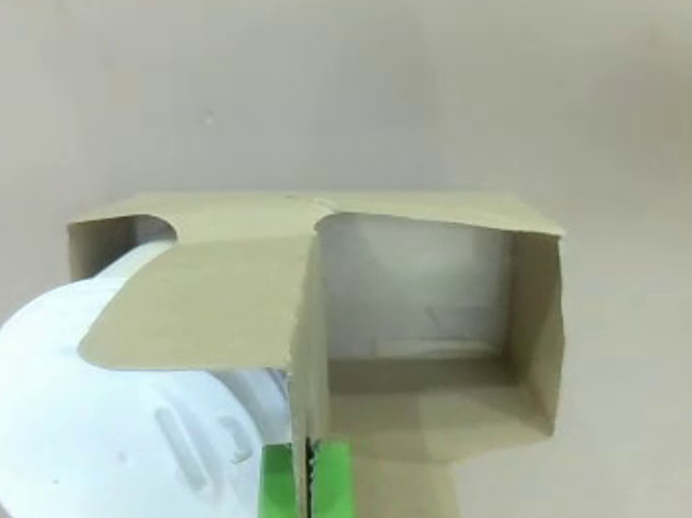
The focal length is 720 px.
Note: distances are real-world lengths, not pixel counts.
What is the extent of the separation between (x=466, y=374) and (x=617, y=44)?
228mm

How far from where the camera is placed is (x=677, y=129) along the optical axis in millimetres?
429

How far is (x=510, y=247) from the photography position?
42.4 centimetres

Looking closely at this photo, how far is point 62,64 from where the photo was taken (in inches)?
15.96

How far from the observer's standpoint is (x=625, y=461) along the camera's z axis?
440mm

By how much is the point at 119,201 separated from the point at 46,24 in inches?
4.85

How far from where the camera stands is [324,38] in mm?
414

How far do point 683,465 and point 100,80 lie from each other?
0.454 m

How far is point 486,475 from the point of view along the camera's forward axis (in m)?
0.435

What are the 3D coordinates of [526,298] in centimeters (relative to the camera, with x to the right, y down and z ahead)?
(10.4, 2.2, 40.5)

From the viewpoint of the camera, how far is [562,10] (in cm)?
42.0

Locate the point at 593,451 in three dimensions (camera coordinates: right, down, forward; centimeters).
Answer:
(16.3, 12.3, 43.8)

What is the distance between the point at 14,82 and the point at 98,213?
0.104 meters

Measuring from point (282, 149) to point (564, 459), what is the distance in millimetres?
262

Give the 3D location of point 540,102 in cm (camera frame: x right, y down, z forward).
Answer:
(11.9, -9.6, 42.3)

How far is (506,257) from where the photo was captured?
16.71 inches

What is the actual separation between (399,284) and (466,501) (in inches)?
5.74

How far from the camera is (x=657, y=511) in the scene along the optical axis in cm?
44.4
